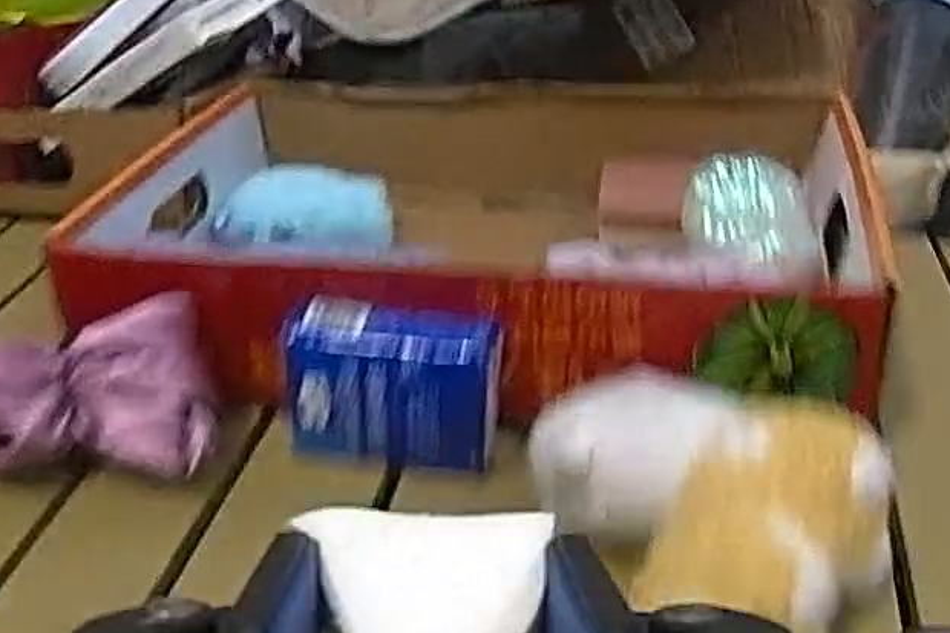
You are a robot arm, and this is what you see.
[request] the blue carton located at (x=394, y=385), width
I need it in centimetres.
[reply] Maybe 7.5cm.
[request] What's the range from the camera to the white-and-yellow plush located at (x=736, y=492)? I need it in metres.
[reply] Depth: 0.303m.
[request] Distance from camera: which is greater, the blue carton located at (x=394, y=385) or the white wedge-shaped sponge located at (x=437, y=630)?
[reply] Farther: the blue carton
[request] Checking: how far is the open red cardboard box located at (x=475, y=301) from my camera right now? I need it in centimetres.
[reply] Around 40.2cm.
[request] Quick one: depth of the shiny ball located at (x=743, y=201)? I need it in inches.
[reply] 18.7in from the camera.
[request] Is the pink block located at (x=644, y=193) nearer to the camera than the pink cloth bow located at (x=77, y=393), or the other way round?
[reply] It's the pink cloth bow.
